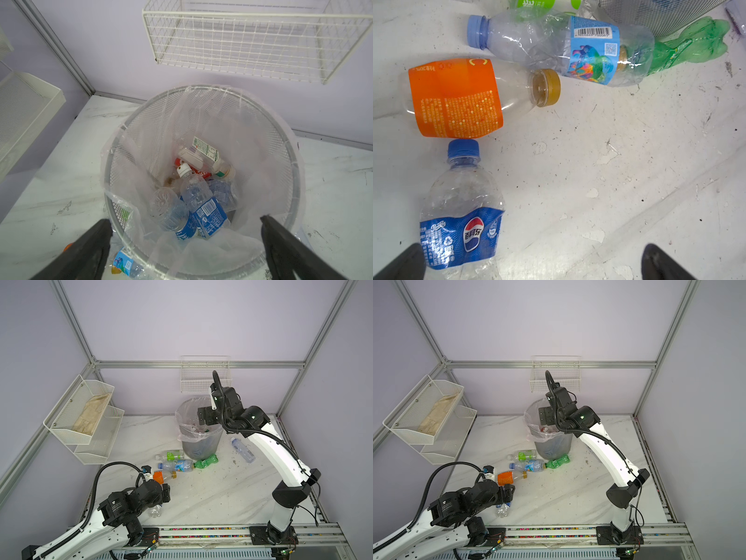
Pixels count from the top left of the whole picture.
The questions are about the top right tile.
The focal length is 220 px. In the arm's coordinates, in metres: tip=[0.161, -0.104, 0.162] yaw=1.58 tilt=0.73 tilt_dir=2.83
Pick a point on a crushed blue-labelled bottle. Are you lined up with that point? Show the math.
Crushed blue-labelled bottle: at (463, 231)
Spot straight below the gripper: (499, 219)
Error right in the image ≈ -0.032 m
Error up in the image ≈ -0.007 m
Image right, in the arm's axes = (cos(yaw), sin(yaw)) = (cos(1.58), sin(1.58)) = (-0.009, 1.000)
Image up, in the arm's axes = (-sin(yaw), cos(yaw)) = (-1.000, -0.009)
Move = error right × image right + error up × image up = -0.032 × (-0.009, 1.000) + (-0.007) × (-1.000, -0.009) = (0.007, -0.032) m
New position = tip + move = (0.161, -0.104) + (0.007, -0.032) = (0.168, -0.136) m
Distance to move = √(0.007² + (-0.032)²) = 0.033 m
Lined up (within 0.02 m)? 0.033 ≥ 0.02, so no
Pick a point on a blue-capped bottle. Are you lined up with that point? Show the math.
Blue-capped bottle: at (567, 47)
Spot straight below the gripper: (499, 219)
Error right in the image ≈ 0.055 m
Error up in the image ≈ 0.152 m
Image right, in the arm's axes = (cos(yaw), sin(yaw)) = (cos(1.58), sin(1.58)) = (-0.009, 1.000)
Image up, in the arm's axes = (-sin(yaw), cos(yaw)) = (-1.000, -0.009)
Move = error right × image right + error up × image up = 0.055 × (-0.009, 1.000) + 0.152 × (-1.000, -0.009) = (-0.152, 0.054) m
New position = tip + move = (0.161, -0.104) + (-0.152, 0.054) = (0.009, -0.050) m
Distance to move = √((-0.152)² + 0.054²) = 0.161 m
Lined up (within 0.02 m)? 0.161 ≥ 0.02, so no
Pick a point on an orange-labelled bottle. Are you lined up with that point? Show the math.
Orange-labelled bottle: at (456, 97)
Spot straight below the gripper: (499, 219)
Error right in the image ≈ -0.045 m
Error up in the image ≈ 0.101 m
Image right, in the arm's axes = (cos(yaw), sin(yaw)) = (cos(1.58), sin(1.58)) = (-0.009, 1.000)
Image up, in the arm's axes = (-sin(yaw), cos(yaw)) = (-1.000, -0.009)
Move = error right × image right + error up × image up = -0.045 × (-0.009, 1.000) + 0.101 × (-1.000, -0.009) = (-0.101, -0.046) m
New position = tip + move = (0.161, -0.104) + (-0.101, -0.046) = (0.060, -0.150) m
Distance to move = √((-0.101)² + (-0.046)²) = 0.111 m
Lined up (within 0.02 m)? 0.111 ≥ 0.02, so no
